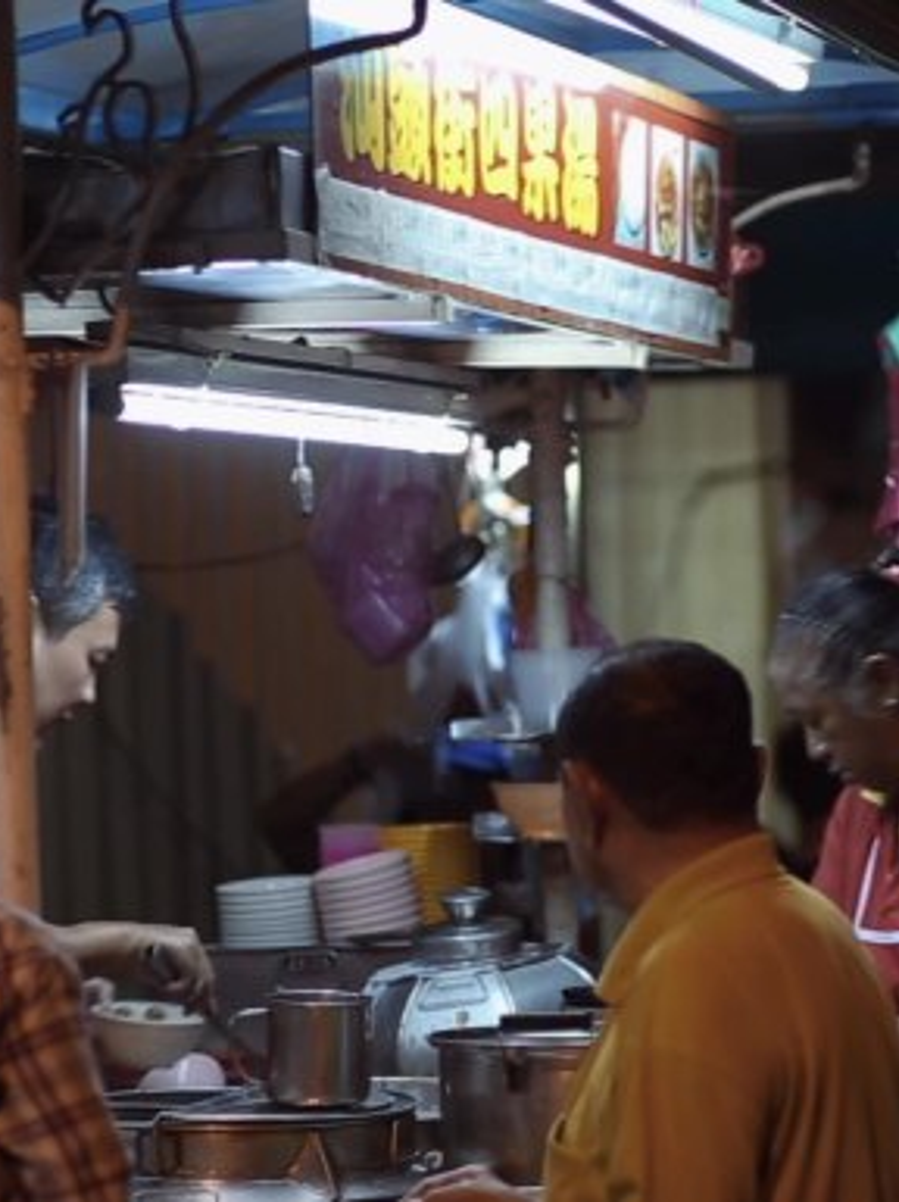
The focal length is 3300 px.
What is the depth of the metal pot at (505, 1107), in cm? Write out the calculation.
Edge pixels: (517, 1015), (517, 1185)
Physical span ~ 26.2 cm
Span in the image = 1185 - 1015 = 170 px
Depth = focal length * physical span / span in the image = 3300 * 26.2 / 170 = 508.6 cm
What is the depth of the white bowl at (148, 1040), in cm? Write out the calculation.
Edge pixels: (91, 1031), (207, 1031)
Physical span ~ 22.5 cm
Span in the image = 207 - 91 = 116 px
Depth = focal length * physical span / span in the image = 3300 * 22.5 / 116 = 640.1 cm
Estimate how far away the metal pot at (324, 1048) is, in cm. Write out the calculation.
Edge pixels: (317, 988), (317, 1107)
Physical span ~ 18.8 cm
Span in the image = 1107 - 988 = 119 px
Depth = focal length * physical span / span in the image = 3300 * 18.8 / 119 = 521.3 cm
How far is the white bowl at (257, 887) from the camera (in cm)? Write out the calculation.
Edge pixels: (215, 888), (311, 886)
Physical span ~ 21.1 cm
Span in the image = sqrt((311 - 215)**2 + (888 - 886)**2) = 96 px
Depth = focal length * physical span / span in the image = 3300 * 21.1 / 96 = 725.3 cm
